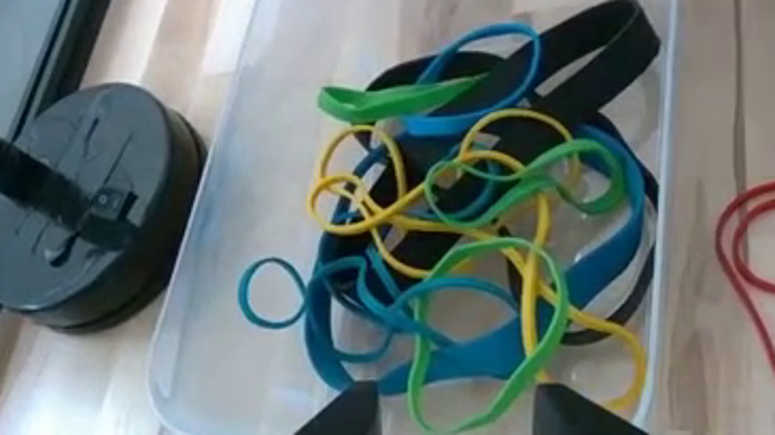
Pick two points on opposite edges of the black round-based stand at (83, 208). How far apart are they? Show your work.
Real size ≈ 12.3 cm
Edges: (47, 325), (122, 86)
Size in pixels = √((122 − 47)² + (325 − 86)²) = 250 px
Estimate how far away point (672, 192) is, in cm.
23.6
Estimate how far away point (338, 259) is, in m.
0.246
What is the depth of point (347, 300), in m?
0.246
